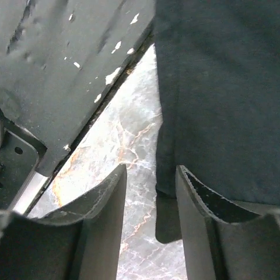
Robot self-check: advance 1.8 cm in gripper direction; still short of the underwear at [249, 87]? Return a boolean. true
After going 7 cm forward, am I still short of the black rail at [55, 58]? Return a boolean. false
How far must I translate sideways so my jaws align with the black rail at [55, 58]? left 5.7 cm
What direction, left or right, puts the gripper in line with the underwear at [249, 87]? right
